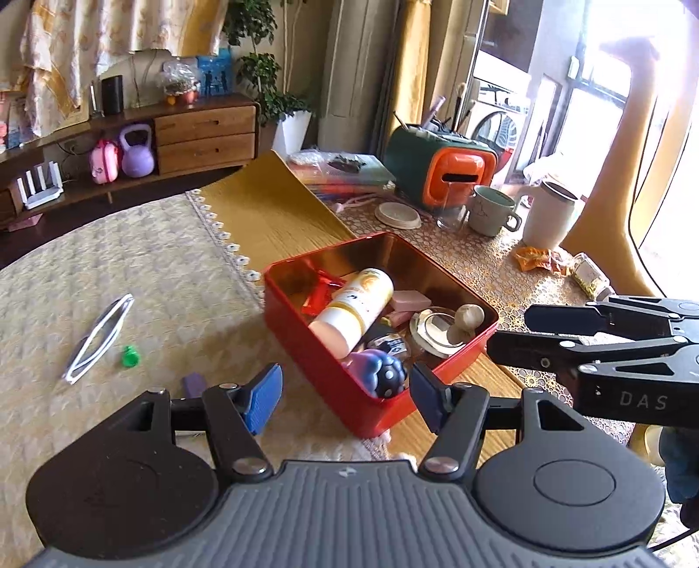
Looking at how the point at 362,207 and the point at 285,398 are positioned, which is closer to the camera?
the point at 285,398

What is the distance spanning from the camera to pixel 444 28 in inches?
46.66

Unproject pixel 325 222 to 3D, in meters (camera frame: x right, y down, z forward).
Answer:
(-0.033, -0.111, 0.517)

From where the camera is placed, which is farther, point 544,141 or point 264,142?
point 544,141

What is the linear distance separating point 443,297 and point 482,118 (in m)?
1.805

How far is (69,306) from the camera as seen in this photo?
31.1 cm

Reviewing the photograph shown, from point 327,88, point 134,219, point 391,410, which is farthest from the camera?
point 327,88

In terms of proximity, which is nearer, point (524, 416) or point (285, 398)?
point (524, 416)

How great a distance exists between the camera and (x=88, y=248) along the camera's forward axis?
0.397 m

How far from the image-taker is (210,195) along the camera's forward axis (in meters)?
0.554

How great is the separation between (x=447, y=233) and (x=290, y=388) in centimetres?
41.1

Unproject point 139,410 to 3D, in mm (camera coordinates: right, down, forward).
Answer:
(-59, 34, 76)

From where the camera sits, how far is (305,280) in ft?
1.219

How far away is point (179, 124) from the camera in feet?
4.106

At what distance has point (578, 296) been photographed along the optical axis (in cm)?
48.7

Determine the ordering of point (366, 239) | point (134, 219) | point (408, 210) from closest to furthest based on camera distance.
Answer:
point (366, 239) → point (134, 219) → point (408, 210)

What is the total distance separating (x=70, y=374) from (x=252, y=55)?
1.741 metres

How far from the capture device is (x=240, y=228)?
0.484m

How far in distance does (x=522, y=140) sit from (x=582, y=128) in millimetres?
738

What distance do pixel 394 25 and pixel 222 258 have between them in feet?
5.281

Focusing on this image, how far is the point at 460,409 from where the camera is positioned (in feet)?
0.274

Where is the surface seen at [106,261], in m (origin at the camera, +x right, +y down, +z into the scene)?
(-0.349, -0.043, 0.382)

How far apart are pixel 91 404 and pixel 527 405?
345 mm
